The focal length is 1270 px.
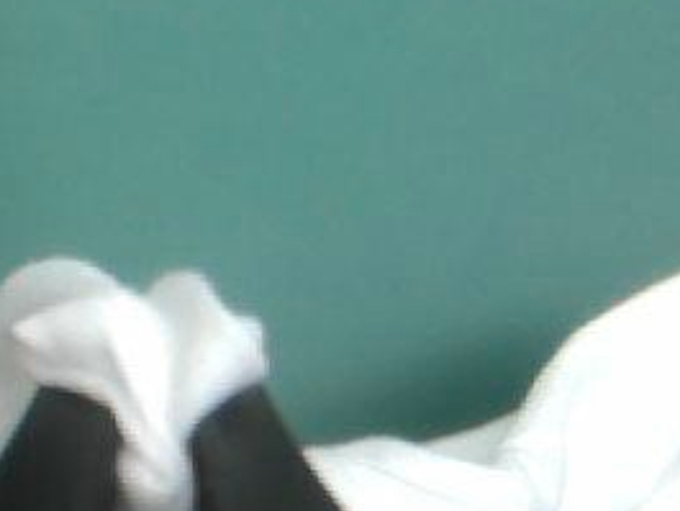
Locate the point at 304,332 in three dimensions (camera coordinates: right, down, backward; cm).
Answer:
(-1.2, 2.4, -41.3)

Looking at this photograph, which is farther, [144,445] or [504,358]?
[504,358]

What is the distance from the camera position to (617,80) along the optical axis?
0.463 m

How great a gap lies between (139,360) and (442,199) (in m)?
0.334

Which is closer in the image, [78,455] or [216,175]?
[78,455]

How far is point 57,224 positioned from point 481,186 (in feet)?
0.469

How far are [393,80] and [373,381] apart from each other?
0.104 metres

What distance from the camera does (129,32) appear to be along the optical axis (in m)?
0.426

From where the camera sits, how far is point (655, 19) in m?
0.473

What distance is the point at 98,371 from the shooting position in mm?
109

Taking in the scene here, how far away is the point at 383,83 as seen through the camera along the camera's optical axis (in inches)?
17.40

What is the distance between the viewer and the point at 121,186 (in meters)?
0.411

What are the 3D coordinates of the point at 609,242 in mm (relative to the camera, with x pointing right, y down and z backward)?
(88, -5, -445)

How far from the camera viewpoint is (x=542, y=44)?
46.0 cm

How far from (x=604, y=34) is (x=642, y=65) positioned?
0.055ft

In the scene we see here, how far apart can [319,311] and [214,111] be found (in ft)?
0.247

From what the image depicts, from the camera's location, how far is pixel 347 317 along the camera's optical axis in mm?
418

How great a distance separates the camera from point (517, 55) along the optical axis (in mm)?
457

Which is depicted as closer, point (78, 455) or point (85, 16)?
point (78, 455)

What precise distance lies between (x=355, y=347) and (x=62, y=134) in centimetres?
11.7

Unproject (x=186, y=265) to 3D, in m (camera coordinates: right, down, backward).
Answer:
(-0.049, 0.004, -0.410)
